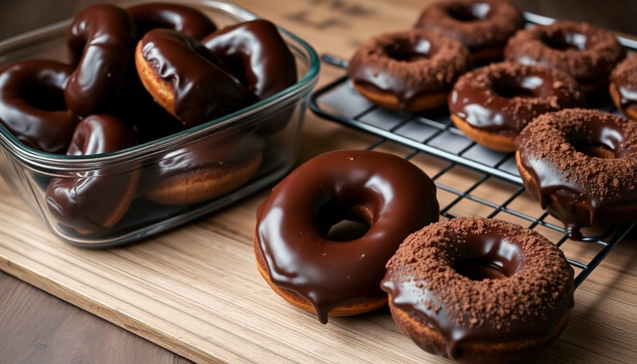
What's the z-distance of pixel <635, 207> from the camera? In cm, please. -> 54.6
Of pixel <374, 299> and the donut resting on cooling rack near <408, 69>, which has the smaller depth? -> pixel <374, 299>
Tell me the distance between the camera and the baked donut near <327, 206>. In cm, please. -> 54.3
What is the depth value of the donut hole near <344, 221>? In cm, please. -> 57.5
Where along the depth axis is pixel <251, 182>, counting from the camera? In cm, please. -> 61.7
I want to know how far pixel <349, 164> is from the camera. In cm, please. -> 55.0
